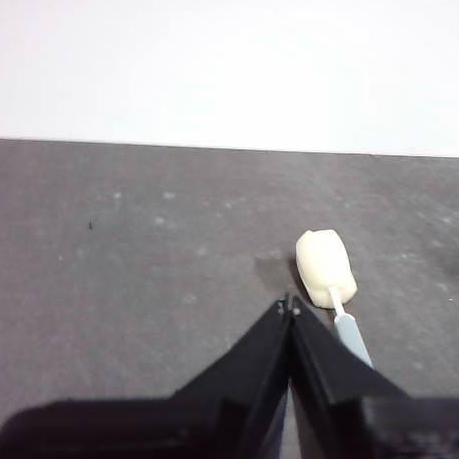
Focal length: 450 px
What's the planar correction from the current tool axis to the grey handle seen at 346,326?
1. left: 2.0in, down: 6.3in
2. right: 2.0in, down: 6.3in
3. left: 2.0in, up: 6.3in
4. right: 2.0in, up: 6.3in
2
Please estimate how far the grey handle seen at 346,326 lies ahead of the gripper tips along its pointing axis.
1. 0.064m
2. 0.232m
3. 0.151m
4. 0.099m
2
